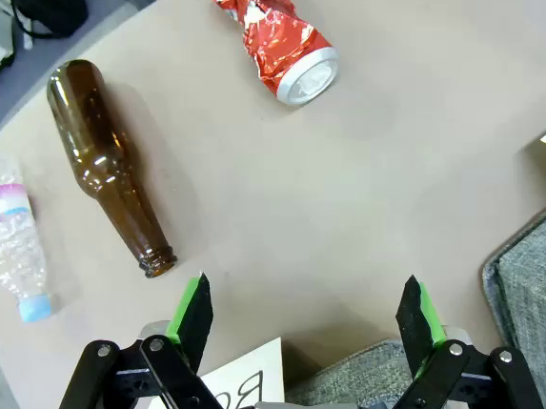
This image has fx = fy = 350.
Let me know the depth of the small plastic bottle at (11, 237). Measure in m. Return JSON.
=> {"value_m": 0.245}
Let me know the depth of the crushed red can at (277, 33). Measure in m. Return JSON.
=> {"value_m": 0.206}
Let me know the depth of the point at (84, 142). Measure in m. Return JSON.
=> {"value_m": 0.223}
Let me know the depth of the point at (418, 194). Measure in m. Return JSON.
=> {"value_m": 0.227}
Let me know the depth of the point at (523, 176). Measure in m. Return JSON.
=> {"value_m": 0.213}
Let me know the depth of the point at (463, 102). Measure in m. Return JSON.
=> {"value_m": 0.226}
